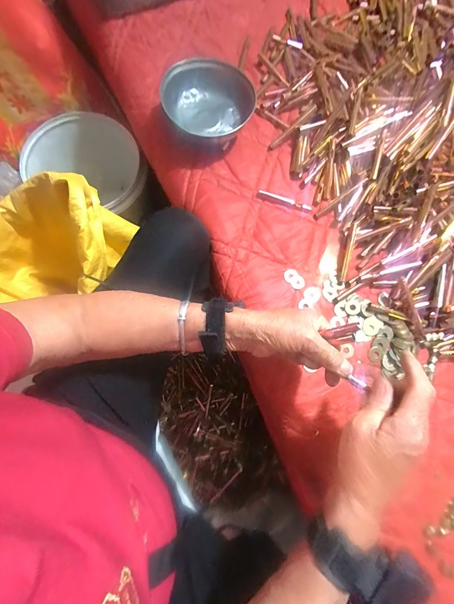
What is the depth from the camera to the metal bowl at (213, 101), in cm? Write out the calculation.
Edges: (160, 101), (256, 101)
Physical size across the view ≈ 15.4 cm
Apparent size = 256 - 160 = 96 px
Focal length ≈ 270 px
Distance from the camera = focal length × physical size / apparent size = 270 × 15.4 / 96 = 43.3 cm
